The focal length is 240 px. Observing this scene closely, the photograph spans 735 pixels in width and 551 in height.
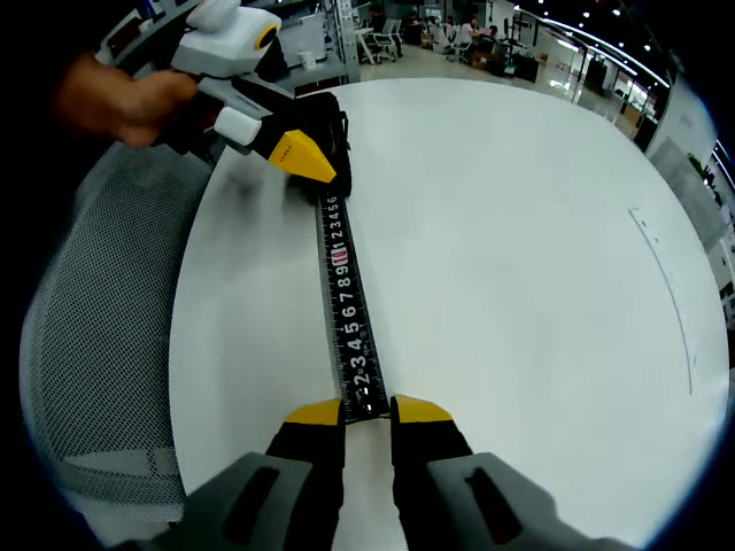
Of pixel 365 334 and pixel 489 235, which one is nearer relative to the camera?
pixel 365 334

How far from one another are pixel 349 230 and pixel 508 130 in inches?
11.88

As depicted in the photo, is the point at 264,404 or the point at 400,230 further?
the point at 400,230

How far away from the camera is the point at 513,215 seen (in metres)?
0.190

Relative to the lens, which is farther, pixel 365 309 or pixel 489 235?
pixel 489 235

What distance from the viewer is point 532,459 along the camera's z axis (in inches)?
4.05

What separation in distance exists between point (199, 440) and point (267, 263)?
0.524ft

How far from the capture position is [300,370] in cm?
14.7

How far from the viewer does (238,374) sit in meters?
0.147

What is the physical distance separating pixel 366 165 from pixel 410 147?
0.061m

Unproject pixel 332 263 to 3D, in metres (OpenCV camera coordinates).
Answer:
(-0.027, -0.014, 0.165)

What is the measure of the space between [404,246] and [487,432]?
0.145 m

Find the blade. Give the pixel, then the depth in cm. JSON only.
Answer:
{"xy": [346, 311], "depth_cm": 14.0}

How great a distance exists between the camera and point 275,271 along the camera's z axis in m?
0.183

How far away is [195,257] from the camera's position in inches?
7.89

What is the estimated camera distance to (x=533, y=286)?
159mm

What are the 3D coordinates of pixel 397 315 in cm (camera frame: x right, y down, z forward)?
(1.7, 2.1, 15.9)

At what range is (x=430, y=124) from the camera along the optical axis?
270 mm
